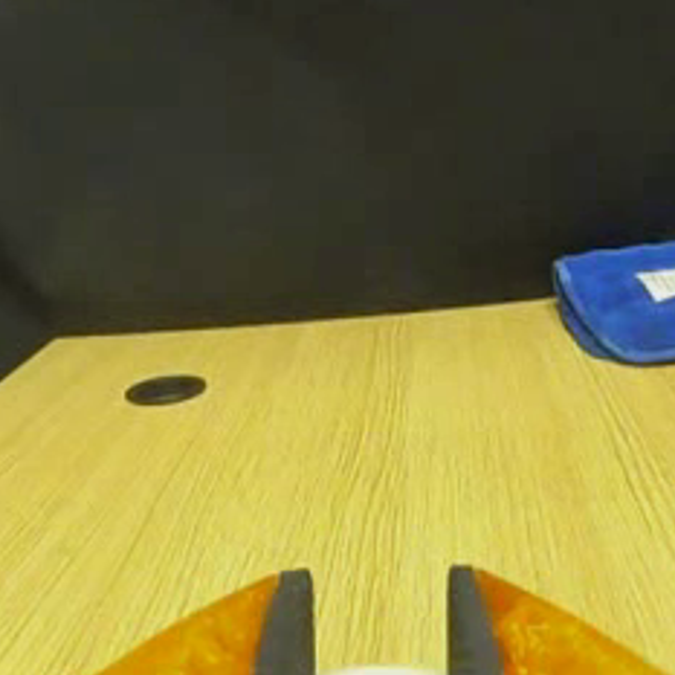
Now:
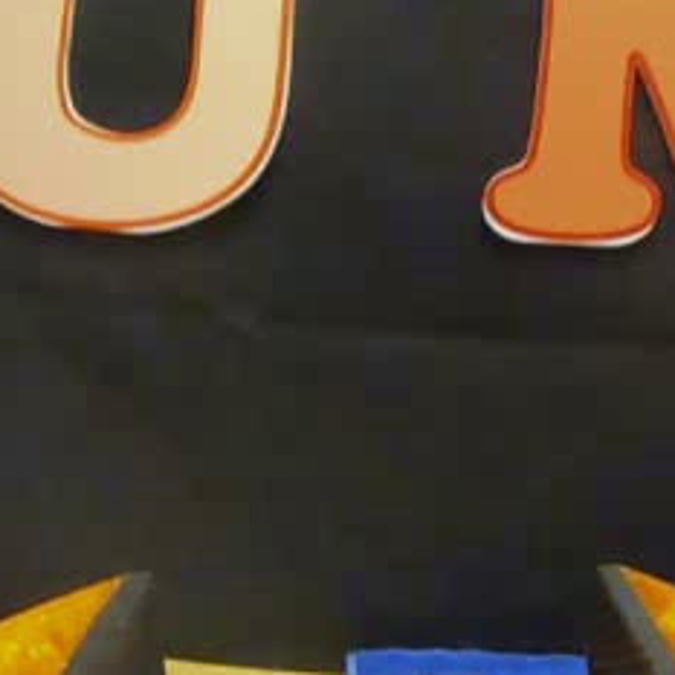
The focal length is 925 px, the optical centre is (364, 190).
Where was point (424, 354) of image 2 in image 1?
out of view
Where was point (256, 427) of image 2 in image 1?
[433, 34]
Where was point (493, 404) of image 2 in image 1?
out of view
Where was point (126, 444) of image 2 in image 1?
[303, 79]
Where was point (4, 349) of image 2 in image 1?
[160, 9]
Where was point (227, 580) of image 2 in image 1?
[427, 207]
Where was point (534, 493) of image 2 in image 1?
out of view
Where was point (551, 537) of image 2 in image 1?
out of view
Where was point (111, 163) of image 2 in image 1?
out of view
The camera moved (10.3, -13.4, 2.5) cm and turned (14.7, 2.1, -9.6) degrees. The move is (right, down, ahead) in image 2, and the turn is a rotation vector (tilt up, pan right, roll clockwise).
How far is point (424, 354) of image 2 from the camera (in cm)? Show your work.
Same point in image 1: out of view, so can't triangulate
Depth by eye ≈ 59.6 cm
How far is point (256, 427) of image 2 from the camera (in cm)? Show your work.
Same point in image 1: (433, 34)
Lens distortion: too large to triangulate
Depth by eye ≈ 60.9 cm
